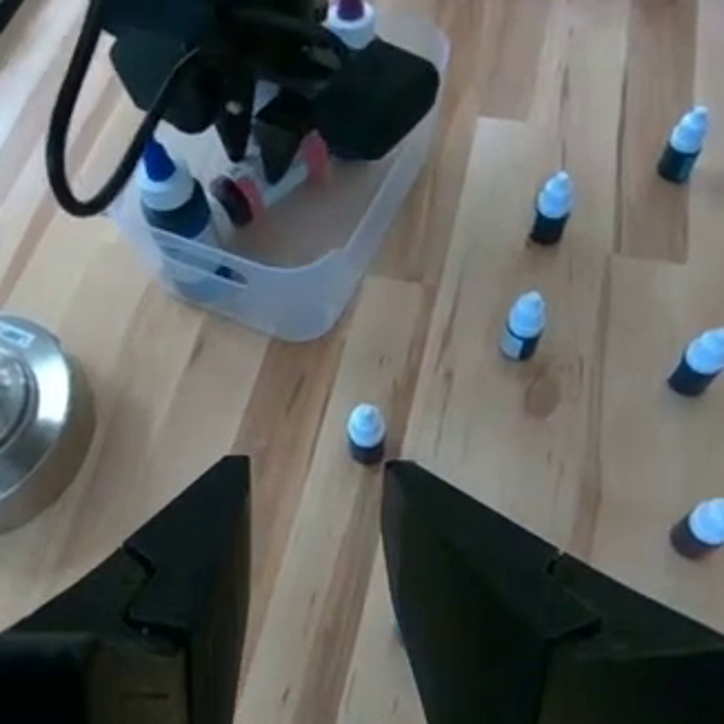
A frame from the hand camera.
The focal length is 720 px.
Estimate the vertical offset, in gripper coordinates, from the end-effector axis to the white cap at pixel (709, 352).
down by 5.4 cm

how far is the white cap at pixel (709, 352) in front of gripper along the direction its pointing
23.5 cm

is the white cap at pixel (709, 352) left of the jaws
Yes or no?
no

